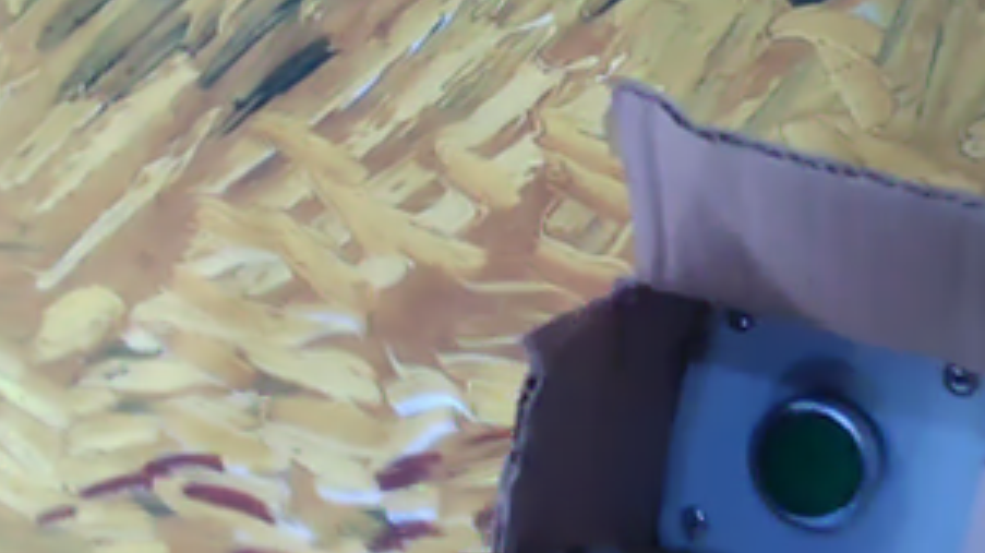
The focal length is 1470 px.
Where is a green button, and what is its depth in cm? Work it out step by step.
Pixel: (809, 453)
Edges: (814, 397), (814, 525)
Span in the image = 525 − 397 = 128 px
Real span ≈ 3.0 cm
Distance = focal length × real span / span in the image = 1470 × 3.0 / 128 = 34.5 cm
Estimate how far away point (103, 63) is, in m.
0.504
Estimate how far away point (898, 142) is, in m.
0.414
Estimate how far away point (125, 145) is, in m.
0.501
